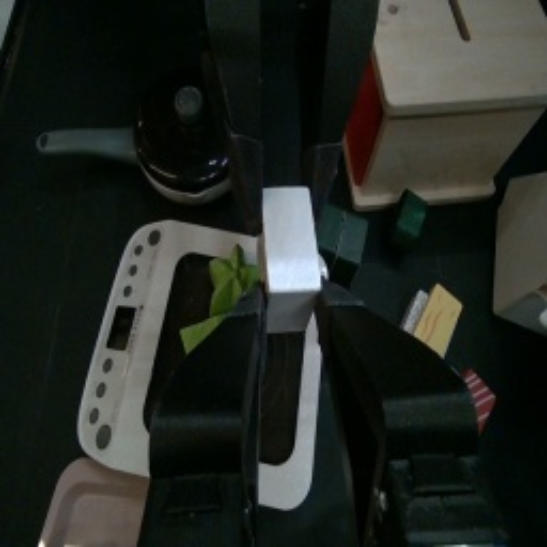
Is the point at (112, 498) nearer than 20 centimeters to the camera or not? Yes or no?
=> no
